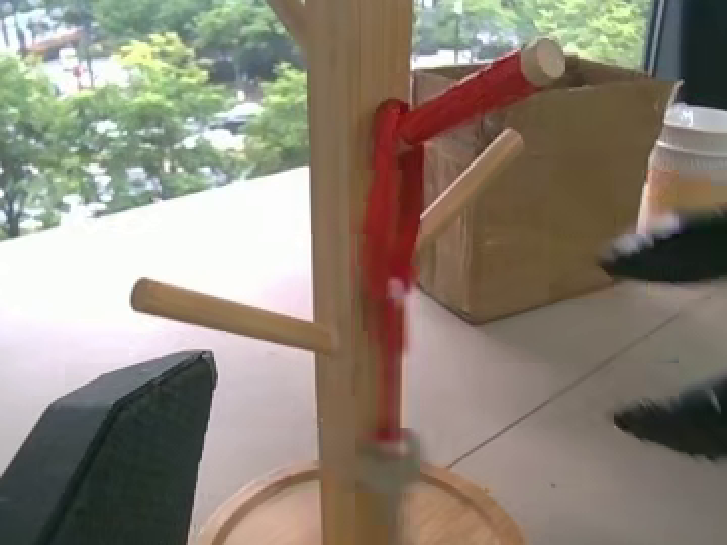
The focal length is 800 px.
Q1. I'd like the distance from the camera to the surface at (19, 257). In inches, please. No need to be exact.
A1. 23 inches

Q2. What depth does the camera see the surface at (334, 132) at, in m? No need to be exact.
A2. 0.21 meters

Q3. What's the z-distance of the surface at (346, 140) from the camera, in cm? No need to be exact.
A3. 21 centimeters

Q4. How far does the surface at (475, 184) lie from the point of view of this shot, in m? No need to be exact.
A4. 0.26 meters

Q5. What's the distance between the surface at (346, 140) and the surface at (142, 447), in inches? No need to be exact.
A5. 6 inches

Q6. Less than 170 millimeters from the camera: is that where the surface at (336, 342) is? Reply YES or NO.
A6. NO

